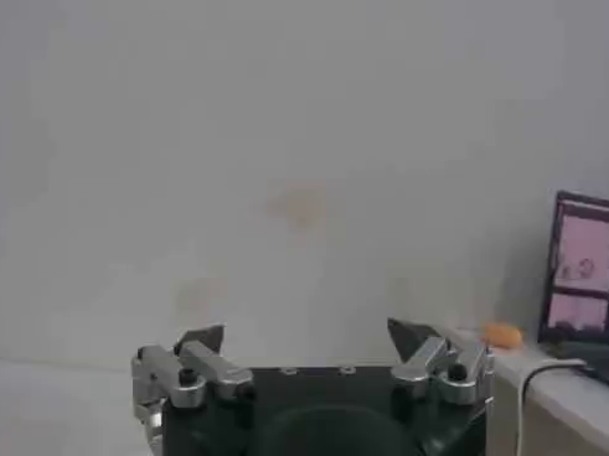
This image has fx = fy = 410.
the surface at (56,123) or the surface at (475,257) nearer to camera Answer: the surface at (56,123)
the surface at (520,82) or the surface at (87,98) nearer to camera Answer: the surface at (87,98)
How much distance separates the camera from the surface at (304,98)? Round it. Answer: 26 inches
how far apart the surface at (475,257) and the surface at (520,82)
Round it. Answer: 12 inches
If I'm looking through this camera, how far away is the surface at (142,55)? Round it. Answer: 24 inches
